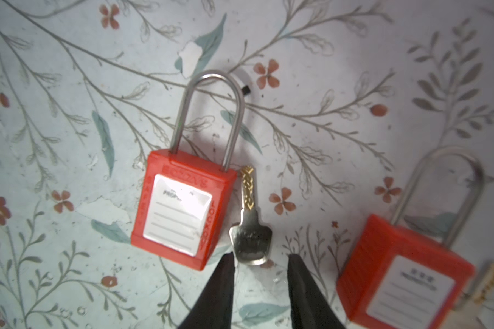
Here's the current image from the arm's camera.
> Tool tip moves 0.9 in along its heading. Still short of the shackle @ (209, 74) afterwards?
yep
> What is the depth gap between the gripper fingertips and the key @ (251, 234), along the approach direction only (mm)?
about 13 mm
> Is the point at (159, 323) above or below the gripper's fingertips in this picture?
below
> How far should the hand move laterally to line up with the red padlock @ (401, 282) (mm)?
62 mm to the right
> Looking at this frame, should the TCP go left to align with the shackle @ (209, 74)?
yep
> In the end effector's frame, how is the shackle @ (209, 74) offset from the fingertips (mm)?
25 mm to the left / 81 mm up / 41 mm forward
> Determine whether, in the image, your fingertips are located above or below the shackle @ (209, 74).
below
